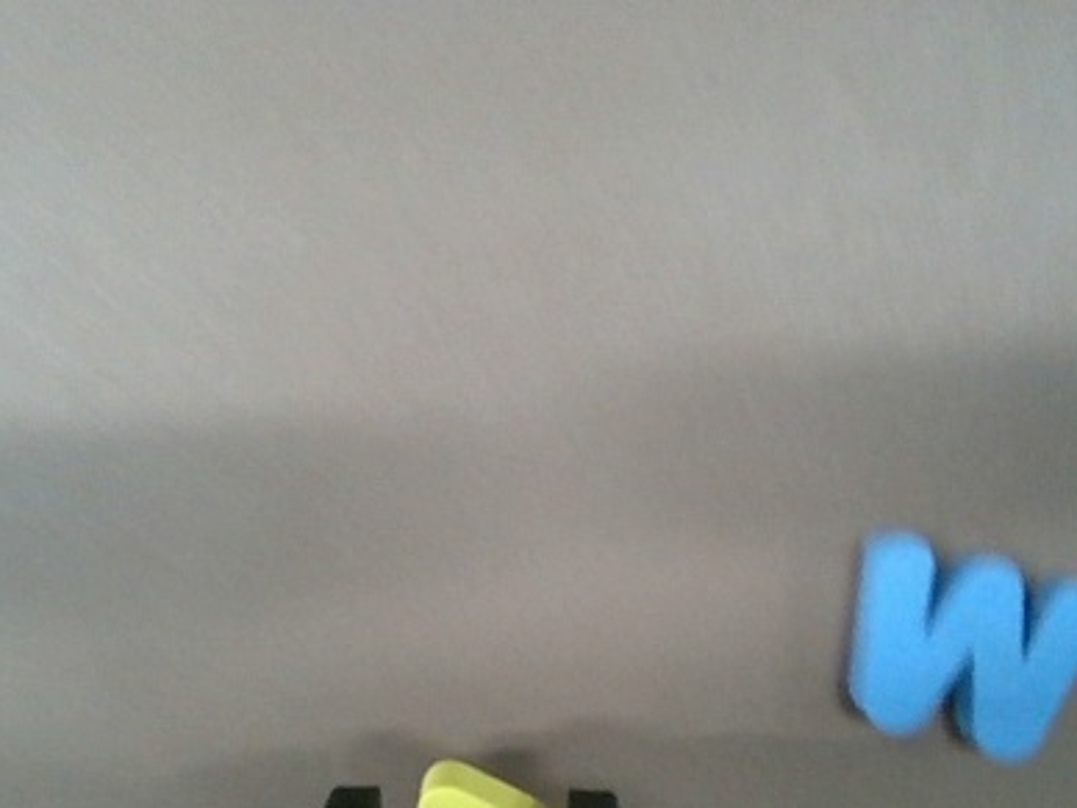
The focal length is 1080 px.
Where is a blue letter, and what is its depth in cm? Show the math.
Location: (959, 640)
Edge pixels: (855, 622), (1075, 678)
Apparent size = sqrt((1075 - 855)^2 + (678 - 622)^2) = 227 px
True size ≈ 3.7 cm
Distance = focal length * true size / apparent size = 1080 * 3.7 / 227 = 17.6 cm
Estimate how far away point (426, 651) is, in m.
0.18
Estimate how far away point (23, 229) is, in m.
0.17
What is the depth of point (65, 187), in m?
0.17
